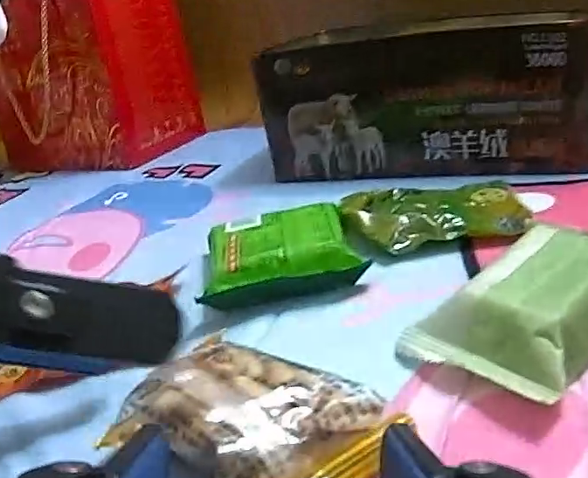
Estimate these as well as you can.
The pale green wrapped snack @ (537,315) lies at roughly 0.186 metres from the camera.
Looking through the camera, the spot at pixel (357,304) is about 0.252 metres away.
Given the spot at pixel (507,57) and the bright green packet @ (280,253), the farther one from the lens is the spot at pixel (507,57).
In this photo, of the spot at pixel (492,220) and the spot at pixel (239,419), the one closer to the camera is the spot at pixel (239,419).
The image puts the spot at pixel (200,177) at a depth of 0.454 metres.
